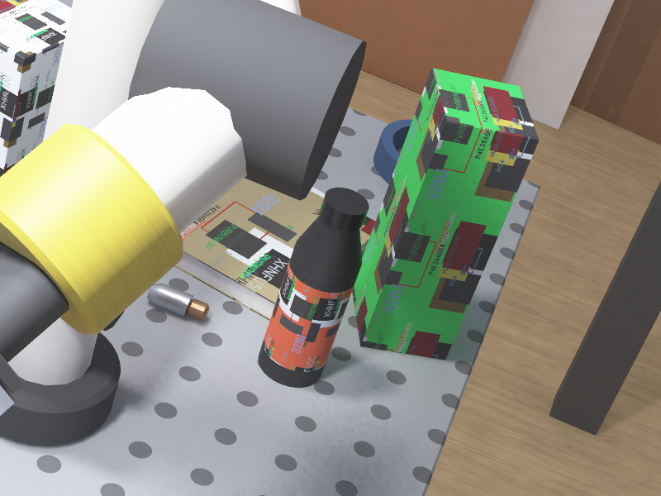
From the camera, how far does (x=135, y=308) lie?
3.481 feet

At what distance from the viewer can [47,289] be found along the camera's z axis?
58.5 cm

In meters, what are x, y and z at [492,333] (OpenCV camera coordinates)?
(0.294, 0.156, 2.735)

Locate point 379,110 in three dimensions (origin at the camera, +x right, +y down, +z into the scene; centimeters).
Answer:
(10.7, -30.0, 328.0)

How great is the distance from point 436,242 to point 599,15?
7.669ft

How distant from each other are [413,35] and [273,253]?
2251 mm

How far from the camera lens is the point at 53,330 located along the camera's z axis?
0.90 m

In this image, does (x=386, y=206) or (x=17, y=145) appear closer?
(x=17, y=145)

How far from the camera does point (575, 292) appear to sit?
2921mm

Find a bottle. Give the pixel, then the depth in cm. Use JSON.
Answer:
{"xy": [315, 292], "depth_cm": 99.2}

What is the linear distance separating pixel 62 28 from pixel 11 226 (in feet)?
1.24

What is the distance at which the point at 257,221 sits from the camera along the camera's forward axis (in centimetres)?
115.8

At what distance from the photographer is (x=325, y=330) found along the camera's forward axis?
101.4 centimetres

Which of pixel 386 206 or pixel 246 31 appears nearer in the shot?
pixel 246 31

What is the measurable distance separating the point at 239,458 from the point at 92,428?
97mm

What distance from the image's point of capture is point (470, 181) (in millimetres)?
1016

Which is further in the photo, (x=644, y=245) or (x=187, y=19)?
(x=644, y=245)

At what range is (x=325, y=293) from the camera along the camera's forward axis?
3.258 ft
